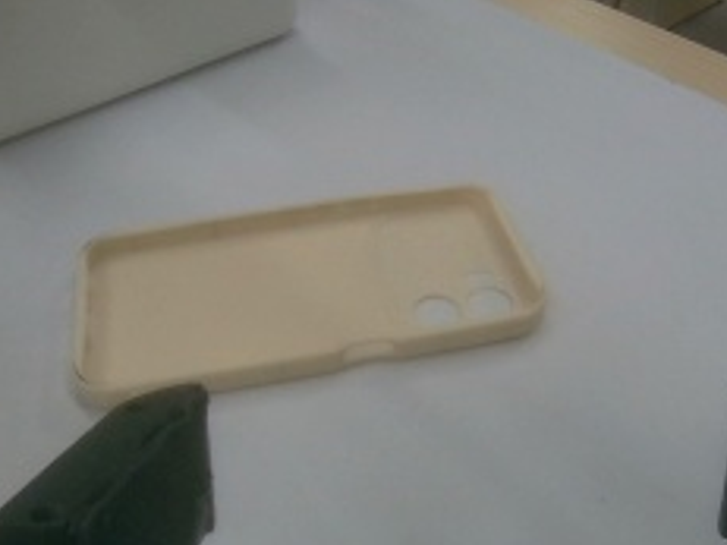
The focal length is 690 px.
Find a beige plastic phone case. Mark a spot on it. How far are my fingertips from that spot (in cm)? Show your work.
Where the fingertips would meet: pixel (459, 414), depth ≈ 11.2 cm
Beige plastic phone case: pixel (250, 300), depth ≈ 25.8 cm
Forward = object depth - fingertip depth = 25.8 - 11.2 = 14.6 cm
Right of the fingertips ≈ -6.7 cm
Down from the fingertips ≈ -3.4 cm
Total distance = √(forward² + right² + down²) = √(14.6² + (-6.7)² + (-3.4)²) = 16.4 cm
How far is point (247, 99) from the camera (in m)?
0.347
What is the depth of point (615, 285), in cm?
26.9
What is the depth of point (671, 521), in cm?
20.6
